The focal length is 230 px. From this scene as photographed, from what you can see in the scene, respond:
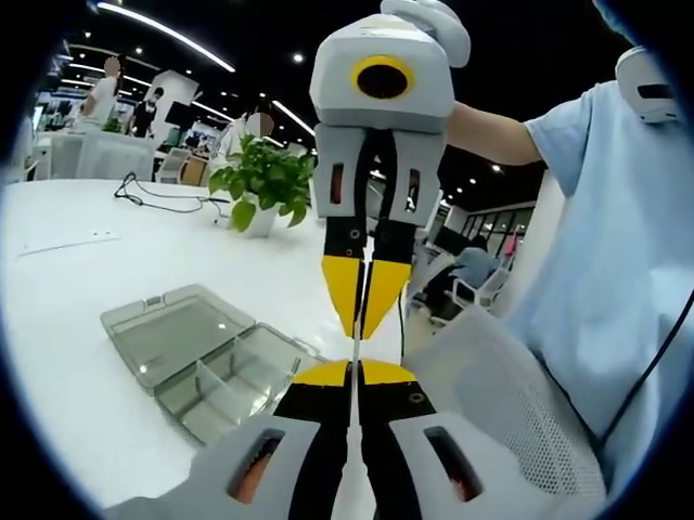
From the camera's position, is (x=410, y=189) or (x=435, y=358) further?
(x=435, y=358)

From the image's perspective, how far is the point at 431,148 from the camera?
0.389 ft

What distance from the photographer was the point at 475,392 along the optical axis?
0.219 meters

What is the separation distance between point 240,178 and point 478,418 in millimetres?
720

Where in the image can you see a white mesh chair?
(492, 406)

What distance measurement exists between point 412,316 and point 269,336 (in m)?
2.474

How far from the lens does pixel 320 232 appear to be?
116.1cm

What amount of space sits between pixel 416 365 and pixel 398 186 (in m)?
0.312

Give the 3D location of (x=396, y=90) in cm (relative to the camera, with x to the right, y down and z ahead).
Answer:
(2.0, -7.8, 8.3)

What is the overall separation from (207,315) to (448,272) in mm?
2752

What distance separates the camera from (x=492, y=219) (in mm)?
4673

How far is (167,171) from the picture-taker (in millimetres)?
1914

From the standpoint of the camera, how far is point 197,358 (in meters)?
0.164

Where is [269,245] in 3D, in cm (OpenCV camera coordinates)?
(-24.8, -4.0, 64.8)

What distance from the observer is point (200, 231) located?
19.79 inches

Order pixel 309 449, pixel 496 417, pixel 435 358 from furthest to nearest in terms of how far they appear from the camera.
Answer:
1. pixel 435 358
2. pixel 496 417
3. pixel 309 449

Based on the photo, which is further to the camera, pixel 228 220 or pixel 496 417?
pixel 228 220

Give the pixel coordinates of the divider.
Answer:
(356, 343)

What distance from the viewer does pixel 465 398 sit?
0.223m

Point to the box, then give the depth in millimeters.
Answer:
(234,379), 192 millimeters
